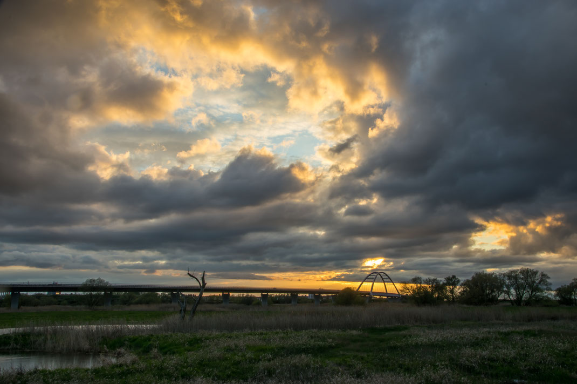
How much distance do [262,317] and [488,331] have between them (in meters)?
22.2

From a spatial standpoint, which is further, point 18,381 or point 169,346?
point 169,346

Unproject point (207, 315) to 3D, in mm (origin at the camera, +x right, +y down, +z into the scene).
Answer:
(-9874, 15059, 43969)

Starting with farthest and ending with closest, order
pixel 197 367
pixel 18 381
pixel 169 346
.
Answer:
pixel 169 346, pixel 197 367, pixel 18 381

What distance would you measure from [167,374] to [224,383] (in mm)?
3629

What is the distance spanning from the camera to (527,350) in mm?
19922

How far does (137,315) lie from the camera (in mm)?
63875

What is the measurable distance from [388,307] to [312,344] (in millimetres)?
36708

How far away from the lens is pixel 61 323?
1439 inches

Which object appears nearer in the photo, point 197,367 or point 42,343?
point 197,367

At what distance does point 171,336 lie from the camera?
29.5 m

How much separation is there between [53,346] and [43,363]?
7.99 m

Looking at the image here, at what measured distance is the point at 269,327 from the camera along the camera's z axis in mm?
36906

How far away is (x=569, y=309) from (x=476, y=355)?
54.5 meters

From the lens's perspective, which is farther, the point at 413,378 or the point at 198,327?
the point at 198,327

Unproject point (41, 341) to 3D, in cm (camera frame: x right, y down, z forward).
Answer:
(-2164, 1307, 3142)

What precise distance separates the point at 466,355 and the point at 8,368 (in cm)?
2590

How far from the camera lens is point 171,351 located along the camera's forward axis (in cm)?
2473

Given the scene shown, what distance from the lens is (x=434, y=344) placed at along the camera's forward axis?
939 inches

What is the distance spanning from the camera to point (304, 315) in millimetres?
41062

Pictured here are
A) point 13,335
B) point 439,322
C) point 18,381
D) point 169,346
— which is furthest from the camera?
point 439,322

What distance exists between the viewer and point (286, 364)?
1848 centimetres

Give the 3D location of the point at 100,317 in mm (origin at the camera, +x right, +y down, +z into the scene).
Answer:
(-28743, 19217, 54906)
